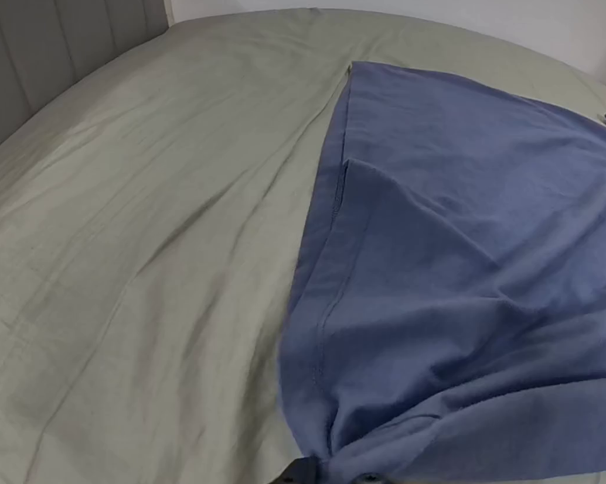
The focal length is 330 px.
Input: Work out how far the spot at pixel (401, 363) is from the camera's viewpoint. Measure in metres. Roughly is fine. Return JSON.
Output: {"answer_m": 0.13}
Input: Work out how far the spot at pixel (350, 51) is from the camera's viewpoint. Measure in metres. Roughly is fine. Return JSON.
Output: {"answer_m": 0.48}
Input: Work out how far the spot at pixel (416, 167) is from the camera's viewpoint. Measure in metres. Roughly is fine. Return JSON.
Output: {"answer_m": 0.24}
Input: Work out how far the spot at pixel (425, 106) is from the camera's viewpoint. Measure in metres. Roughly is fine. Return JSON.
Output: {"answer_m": 0.33}
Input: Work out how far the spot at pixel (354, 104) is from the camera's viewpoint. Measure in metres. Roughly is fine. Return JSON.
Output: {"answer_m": 0.32}
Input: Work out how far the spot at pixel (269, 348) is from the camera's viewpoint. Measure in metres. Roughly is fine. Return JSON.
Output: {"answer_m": 0.15}
